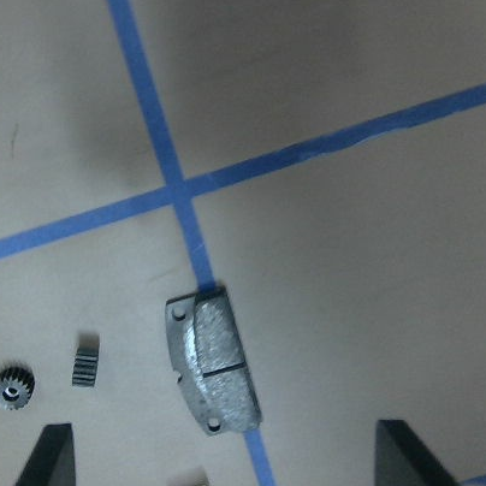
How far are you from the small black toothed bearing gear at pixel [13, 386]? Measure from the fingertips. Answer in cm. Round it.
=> The small black toothed bearing gear at pixel [13, 386] is 18 cm away.
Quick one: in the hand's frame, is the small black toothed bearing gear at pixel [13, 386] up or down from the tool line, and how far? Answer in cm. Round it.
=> In the gripper's own frame, the vertical correction needed to align with the small black toothed bearing gear at pixel [13, 386] is 4 cm down.
